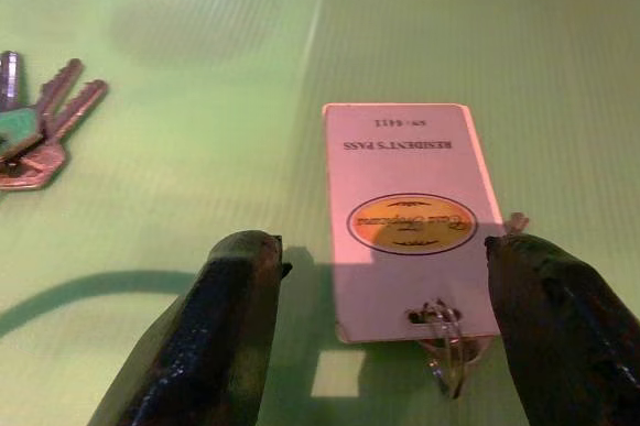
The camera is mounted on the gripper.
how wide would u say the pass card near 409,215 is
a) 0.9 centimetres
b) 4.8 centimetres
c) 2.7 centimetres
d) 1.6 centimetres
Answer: b
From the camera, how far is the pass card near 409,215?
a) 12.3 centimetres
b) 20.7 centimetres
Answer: a
